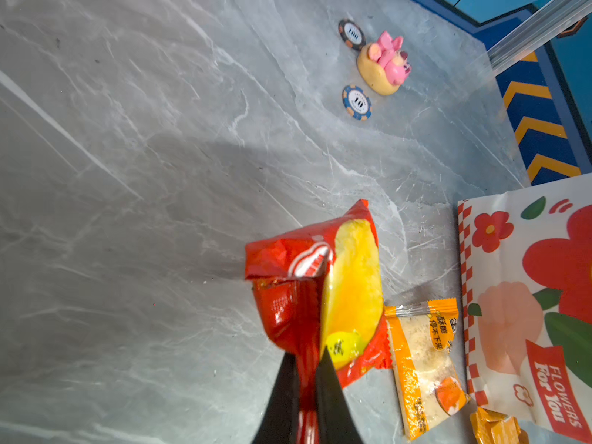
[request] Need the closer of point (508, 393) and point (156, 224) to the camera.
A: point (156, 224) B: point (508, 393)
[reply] A
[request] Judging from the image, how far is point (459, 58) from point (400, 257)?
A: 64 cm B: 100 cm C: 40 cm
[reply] C
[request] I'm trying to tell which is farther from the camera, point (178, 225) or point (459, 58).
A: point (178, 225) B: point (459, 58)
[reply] B
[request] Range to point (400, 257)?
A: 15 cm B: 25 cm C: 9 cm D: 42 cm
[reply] B
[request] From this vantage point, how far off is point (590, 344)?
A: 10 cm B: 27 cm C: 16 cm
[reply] C
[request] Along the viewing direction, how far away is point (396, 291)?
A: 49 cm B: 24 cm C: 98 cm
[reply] B
